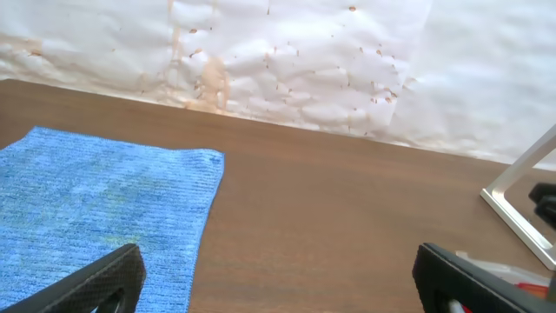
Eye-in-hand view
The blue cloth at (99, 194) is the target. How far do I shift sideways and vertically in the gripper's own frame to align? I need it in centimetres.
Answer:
22.4 left; 11.9 down
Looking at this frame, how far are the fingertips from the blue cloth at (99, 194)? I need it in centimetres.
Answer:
32.3
